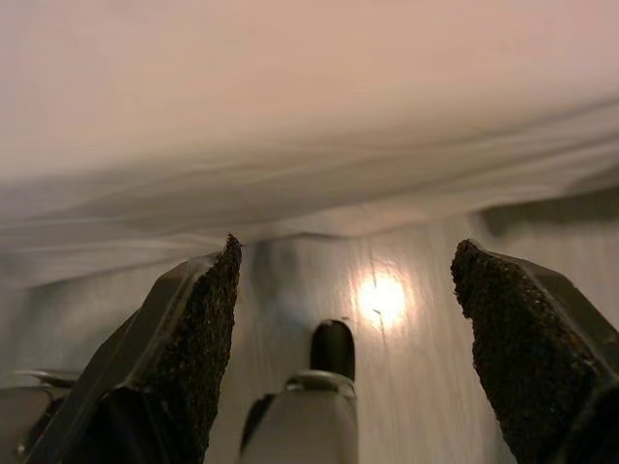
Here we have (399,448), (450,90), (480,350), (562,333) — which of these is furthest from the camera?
(399,448)

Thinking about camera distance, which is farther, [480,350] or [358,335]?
[358,335]

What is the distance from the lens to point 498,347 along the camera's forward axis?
8.5 centimetres

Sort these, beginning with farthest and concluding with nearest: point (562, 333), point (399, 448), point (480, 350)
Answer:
point (399, 448)
point (480, 350)
point (562, 333)

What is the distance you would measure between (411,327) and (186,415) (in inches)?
23.29

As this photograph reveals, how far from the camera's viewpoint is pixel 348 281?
0.641 meters

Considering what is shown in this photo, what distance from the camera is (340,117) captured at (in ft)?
0.635

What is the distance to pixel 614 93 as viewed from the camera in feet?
0.610

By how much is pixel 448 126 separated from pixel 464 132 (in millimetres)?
14

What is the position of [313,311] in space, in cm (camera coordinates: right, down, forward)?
(0.7, 13.5, 63.5)

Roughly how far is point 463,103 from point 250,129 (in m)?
0.105

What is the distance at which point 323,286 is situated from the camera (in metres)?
0.642

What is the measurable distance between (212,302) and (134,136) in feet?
0.476

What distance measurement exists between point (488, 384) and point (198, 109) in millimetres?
172

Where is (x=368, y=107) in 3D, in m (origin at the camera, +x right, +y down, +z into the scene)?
(0.029, -0.060, 0.192)

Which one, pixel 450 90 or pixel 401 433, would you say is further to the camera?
pixel 401 433

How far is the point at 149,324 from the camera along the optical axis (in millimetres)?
69

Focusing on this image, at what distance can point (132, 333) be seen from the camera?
68 mm

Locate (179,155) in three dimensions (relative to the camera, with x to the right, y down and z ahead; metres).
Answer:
(-0.066, -0.037, 0.199)

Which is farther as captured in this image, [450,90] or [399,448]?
[399,448]

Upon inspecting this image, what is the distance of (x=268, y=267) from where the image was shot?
654mm

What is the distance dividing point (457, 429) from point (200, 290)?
628 mm

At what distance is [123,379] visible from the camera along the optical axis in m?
0.060
